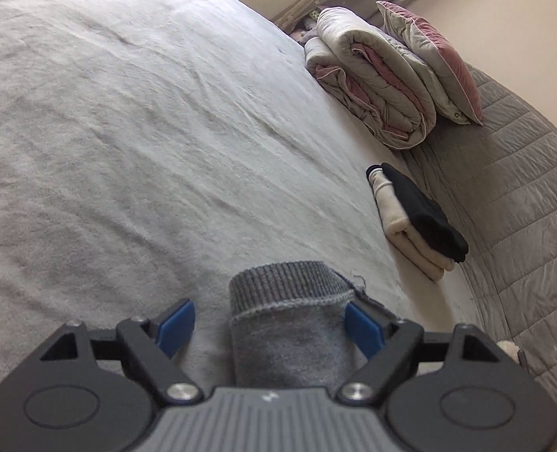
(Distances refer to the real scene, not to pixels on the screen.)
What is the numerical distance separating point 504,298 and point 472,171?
47.1cm

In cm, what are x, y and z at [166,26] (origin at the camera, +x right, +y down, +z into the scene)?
(-15.9, -29.1, 33.7)

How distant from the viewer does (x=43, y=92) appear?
0.458ft

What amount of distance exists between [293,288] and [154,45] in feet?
1.052

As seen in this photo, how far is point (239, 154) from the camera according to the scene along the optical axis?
271 millimetres

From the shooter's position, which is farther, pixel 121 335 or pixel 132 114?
pixel 132 114

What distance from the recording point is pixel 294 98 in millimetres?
520

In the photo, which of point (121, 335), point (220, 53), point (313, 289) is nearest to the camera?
point (121, 335)

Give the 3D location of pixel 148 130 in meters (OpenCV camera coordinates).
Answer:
(-0.096, -0.072, 0.199)

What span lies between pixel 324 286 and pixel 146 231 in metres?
0.099

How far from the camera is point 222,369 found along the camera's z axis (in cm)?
13.5

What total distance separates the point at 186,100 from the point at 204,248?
0.164 metres

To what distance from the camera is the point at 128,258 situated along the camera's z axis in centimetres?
13.6

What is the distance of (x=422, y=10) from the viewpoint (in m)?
1.624

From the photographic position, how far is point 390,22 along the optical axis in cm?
102.8

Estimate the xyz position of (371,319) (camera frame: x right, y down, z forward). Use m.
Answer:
(0.038, 0.038, 0.113)

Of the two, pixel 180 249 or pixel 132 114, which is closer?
pixel 180 249

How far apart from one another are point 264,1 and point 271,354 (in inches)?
94.32

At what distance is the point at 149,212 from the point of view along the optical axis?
161 mm

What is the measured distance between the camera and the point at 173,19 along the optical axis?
37.3 centimetres

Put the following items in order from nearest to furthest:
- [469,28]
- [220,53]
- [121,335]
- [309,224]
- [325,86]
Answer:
[121,335] < [309,224] < [220,53] < [325,86] < [469,28]

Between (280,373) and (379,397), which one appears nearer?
(379,397)

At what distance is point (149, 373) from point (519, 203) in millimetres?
1053
